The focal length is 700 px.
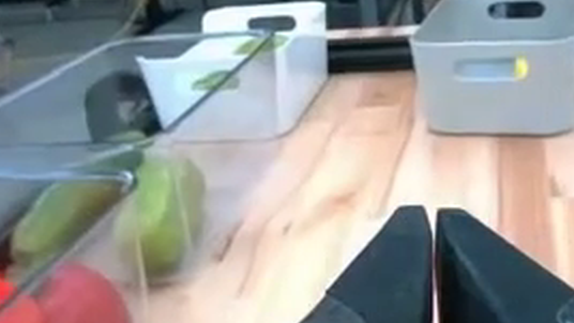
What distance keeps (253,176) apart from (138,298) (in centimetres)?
22.1

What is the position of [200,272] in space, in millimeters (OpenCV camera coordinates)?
(-53, 69, 449)

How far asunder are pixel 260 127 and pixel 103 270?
1.032ft

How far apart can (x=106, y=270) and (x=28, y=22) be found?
15.423 ft

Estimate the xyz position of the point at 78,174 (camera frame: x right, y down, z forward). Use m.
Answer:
(-0.104, 0.006, 0.366)

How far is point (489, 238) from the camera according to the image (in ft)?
0.30

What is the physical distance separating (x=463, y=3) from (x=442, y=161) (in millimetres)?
210

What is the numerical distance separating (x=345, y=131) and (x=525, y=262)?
21.17 inches

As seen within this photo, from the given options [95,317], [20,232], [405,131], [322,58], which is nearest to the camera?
[95,317]

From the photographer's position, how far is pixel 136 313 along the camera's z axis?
0.36 m

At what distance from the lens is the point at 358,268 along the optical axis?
83 millimetres

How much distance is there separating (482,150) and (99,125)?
326 mm

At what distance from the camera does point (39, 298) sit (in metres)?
0.28

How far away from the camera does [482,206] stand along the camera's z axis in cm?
46.3

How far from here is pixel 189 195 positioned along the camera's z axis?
1.553 ft

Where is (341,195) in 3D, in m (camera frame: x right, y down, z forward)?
(0.041, 0.025, 0.510)

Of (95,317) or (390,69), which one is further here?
(390,69)

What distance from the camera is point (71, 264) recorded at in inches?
11.67

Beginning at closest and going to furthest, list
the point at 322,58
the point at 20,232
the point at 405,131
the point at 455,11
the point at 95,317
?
the point at 95,317 < the point at 20,232 < the point at 405,131 < the point at 455,11 < the point at 322,58

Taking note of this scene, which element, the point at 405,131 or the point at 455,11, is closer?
the point at 405,131

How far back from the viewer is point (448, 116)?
1.836 feet

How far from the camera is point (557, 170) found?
49.2cm

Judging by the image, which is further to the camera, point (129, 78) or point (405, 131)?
point (129, 78)
